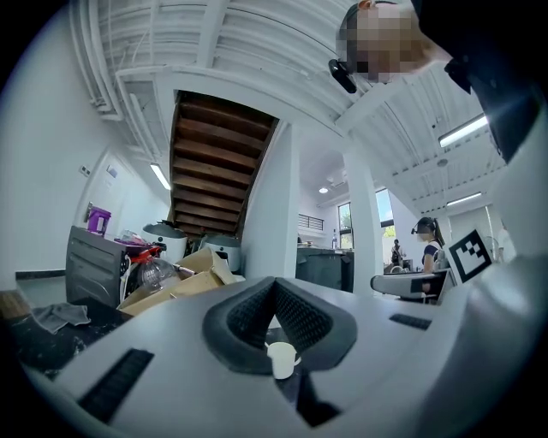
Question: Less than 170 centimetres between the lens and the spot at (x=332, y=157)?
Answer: no

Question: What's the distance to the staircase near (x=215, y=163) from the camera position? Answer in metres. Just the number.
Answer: 1.670

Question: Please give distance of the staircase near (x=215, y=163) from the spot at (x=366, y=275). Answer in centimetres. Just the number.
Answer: 225.6

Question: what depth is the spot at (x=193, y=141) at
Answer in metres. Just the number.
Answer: 1.410

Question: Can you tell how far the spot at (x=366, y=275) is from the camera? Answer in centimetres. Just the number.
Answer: 101.6

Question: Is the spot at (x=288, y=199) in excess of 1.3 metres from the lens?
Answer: no

